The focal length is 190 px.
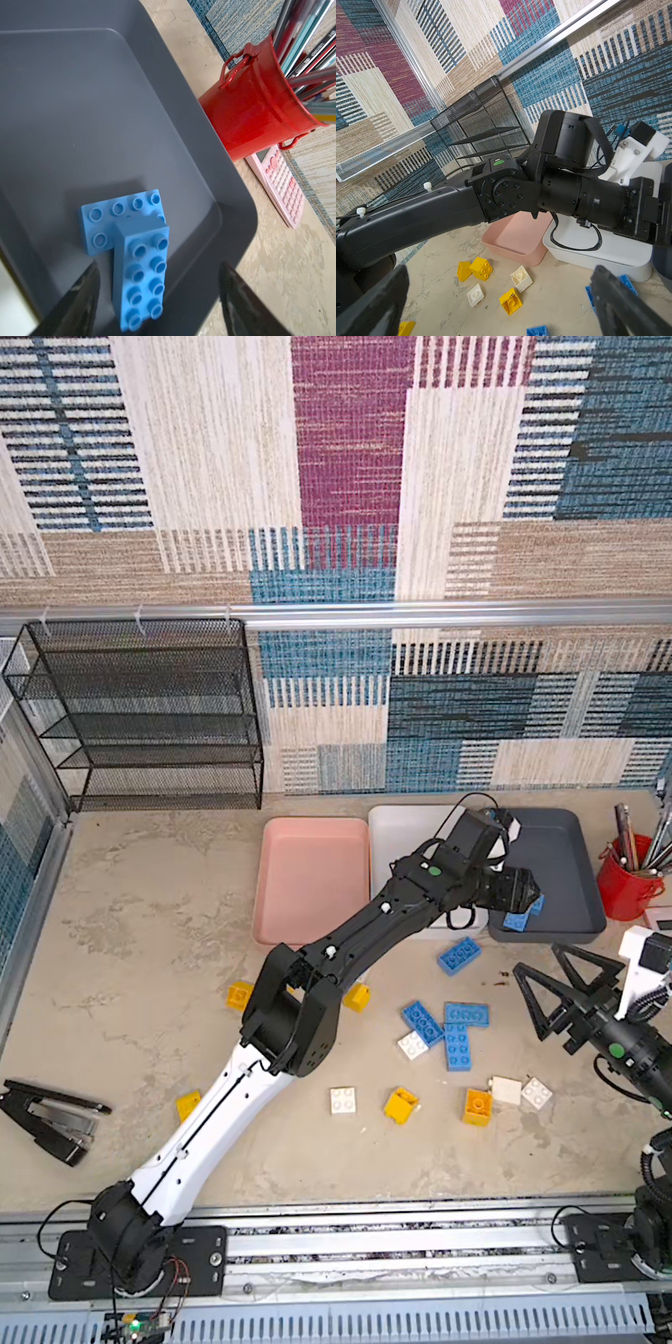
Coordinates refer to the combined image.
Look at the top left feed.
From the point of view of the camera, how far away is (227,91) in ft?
0.61

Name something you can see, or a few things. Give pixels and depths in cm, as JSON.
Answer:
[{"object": "grey tray", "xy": [47, 115], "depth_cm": 14.8}, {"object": "blue brick", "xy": [142, 276], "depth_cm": 12.0}]

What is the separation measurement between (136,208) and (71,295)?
0.236 ft

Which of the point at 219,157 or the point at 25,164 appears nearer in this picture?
the point at 25,164

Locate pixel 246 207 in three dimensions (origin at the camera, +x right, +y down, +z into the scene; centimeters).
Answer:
(8.2, 3.9, 20.6)

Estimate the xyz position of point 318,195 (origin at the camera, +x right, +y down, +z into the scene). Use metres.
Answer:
(0.313, 0.053, 0.410)

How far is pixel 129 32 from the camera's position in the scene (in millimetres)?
212

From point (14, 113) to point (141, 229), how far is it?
0.12m

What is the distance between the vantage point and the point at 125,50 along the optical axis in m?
0.22

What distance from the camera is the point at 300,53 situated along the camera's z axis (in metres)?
0.19

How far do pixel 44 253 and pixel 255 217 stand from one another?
18.7cm

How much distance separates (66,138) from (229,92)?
0.15 meters

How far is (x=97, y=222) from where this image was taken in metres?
0.13

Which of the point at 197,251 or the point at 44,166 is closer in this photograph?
the point at 44,166

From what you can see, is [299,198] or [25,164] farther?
[299,198]

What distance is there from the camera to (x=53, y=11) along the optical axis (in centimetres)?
15.9

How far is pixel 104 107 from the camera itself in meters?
0.18

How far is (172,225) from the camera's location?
0.18 meters
